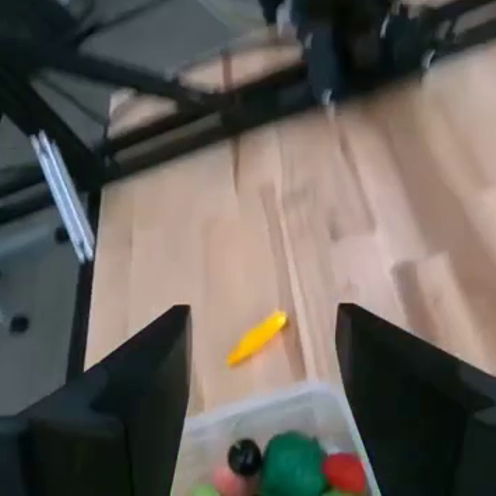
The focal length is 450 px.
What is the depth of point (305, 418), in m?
0.306
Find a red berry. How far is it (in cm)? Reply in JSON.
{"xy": [344, 468], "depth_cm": 28.5}
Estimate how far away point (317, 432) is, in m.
0.312
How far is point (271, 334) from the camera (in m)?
0.393
